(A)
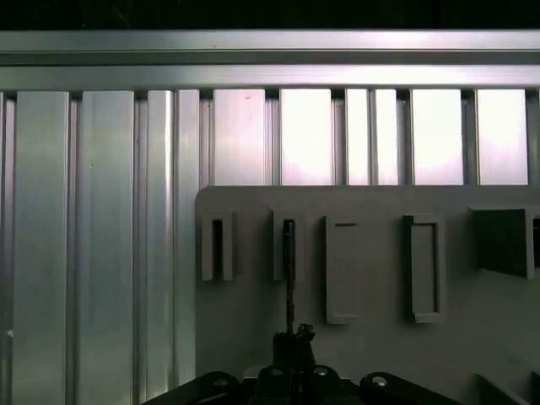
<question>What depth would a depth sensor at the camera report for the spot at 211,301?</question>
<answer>0.191 m</answer>
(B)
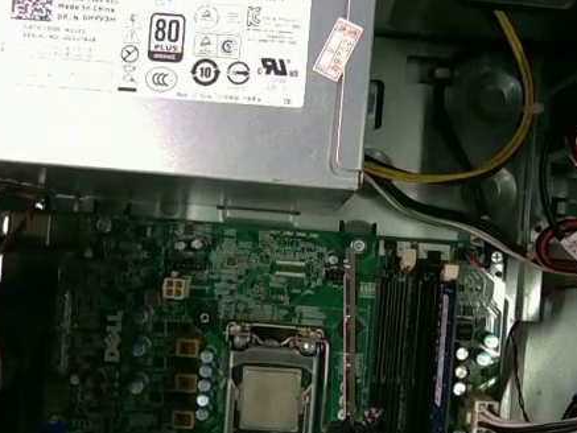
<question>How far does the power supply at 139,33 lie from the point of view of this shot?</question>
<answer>0.135 m</answer>
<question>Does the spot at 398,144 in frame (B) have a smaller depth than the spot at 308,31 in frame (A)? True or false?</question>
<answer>false</answer>
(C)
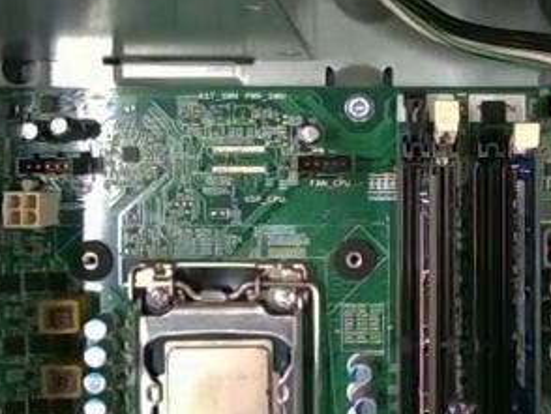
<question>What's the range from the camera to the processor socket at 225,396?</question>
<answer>0.215 m</answer>
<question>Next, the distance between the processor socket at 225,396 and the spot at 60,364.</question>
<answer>0.047 m</answer>
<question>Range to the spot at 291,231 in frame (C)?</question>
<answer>0.216 m</answer>
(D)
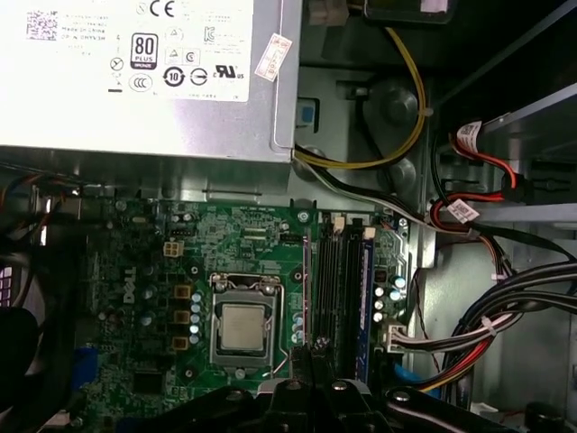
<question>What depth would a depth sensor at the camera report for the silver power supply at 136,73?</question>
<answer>0.118 m</answer>
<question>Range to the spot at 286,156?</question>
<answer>0.119 m</answer>
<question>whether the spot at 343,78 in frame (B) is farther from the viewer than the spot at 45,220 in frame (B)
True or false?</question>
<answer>false</answer>
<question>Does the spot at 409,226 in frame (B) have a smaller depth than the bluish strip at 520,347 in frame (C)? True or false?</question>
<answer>false</answer>
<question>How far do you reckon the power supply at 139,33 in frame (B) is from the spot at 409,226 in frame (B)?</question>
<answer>0.184 m</answer>
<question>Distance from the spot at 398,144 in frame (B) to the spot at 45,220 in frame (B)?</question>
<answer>0.181 m</answer>
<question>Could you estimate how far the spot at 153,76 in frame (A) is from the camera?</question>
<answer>0.200 m</answer>
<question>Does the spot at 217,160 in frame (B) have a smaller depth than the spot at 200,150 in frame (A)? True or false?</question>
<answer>true</answer>
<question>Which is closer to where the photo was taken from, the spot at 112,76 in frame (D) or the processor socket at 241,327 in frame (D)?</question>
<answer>the spot at 112,76 in frame (D)</answer>
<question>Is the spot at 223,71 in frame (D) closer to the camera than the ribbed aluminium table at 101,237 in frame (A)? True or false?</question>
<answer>true</answer>
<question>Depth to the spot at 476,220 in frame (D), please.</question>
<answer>0.197 m</answer>
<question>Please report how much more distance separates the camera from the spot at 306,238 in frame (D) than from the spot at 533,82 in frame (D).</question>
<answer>0.094 m</answer>
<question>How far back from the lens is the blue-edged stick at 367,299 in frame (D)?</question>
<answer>0.243 m</answer>
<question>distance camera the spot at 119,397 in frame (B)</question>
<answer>0.274 m</answer>
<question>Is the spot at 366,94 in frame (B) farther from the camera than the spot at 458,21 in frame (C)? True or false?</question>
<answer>false</answer>
